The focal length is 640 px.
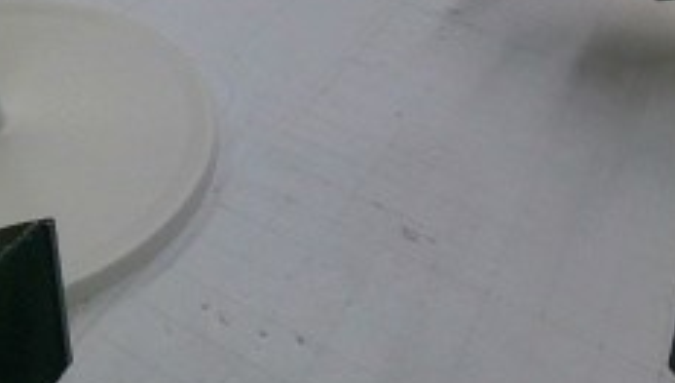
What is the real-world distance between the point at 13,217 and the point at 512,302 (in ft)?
0.68

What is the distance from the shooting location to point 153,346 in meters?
0.23

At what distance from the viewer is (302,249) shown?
269mm

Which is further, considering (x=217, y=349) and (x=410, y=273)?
(x=410, y=273)

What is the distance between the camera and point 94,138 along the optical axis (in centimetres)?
28.1

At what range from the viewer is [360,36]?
0.39 meters

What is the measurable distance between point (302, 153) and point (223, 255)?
0.07m

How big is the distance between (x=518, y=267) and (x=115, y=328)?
170 millimetres

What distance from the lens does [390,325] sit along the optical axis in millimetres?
250

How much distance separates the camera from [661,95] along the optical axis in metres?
0.39

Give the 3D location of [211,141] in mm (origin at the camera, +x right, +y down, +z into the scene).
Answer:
(-59, -23, 293)

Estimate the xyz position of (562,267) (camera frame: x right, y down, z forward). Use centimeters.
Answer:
(9.9, 3.4, 28.5)

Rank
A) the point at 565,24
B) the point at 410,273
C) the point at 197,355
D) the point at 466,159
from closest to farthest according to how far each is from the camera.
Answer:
the point at 197,355
the point at 410,273
the point at 466,159
the point at 565,24

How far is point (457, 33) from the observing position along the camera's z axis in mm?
411

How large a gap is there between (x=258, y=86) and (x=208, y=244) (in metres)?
0.11

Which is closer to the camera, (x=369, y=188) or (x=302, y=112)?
(x=369, y=188)

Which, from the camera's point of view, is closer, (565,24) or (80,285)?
(80,285)

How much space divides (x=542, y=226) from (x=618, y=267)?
1.46 inches

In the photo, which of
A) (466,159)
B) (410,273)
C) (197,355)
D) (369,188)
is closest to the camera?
(197,355)

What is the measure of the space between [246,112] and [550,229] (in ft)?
0.52

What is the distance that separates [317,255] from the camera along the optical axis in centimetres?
26.9

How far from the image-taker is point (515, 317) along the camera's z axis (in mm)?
262

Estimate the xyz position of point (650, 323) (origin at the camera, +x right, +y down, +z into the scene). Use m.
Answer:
(0.131, 0.056, 0.271)
